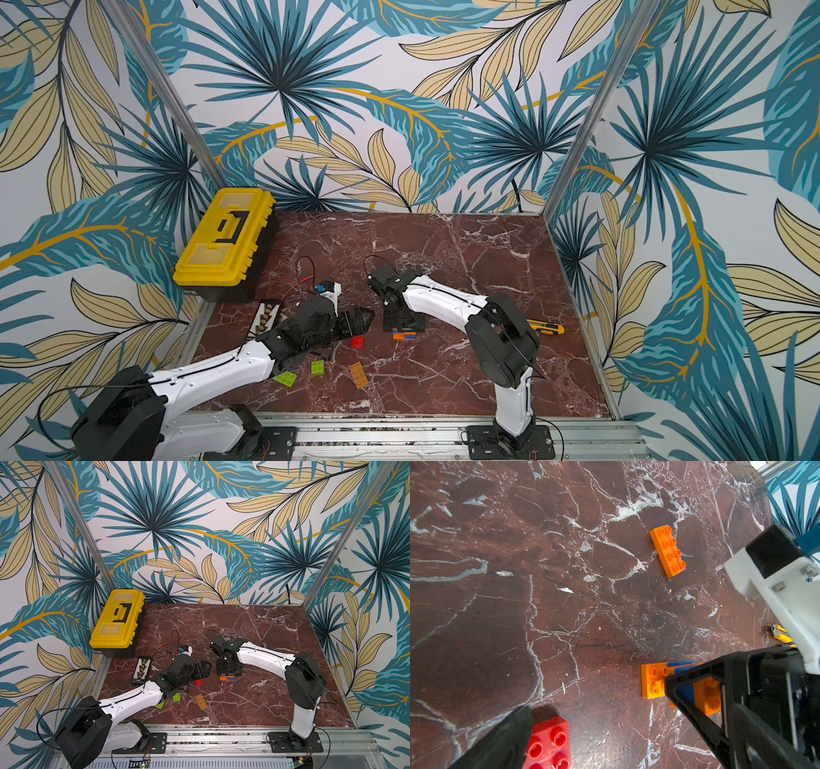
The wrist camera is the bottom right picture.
Q1. What is the red square plastic brick at (547,748)'s position relative to the fingertips, in the tool frame?
[A] 5.6 cm to the left, then 6.2 cm up, then 2.0 cm forward
[B] 5.6 cm to the right, then 6.2 cm up, then 2.0 cm forward
[C] 5.6 cm to the right, then 6.2 cm down, then 2.0 cm forward
[D] 5.6 cm to the left, then 6.2 cm down, then 2.0 cm forward
A1. D

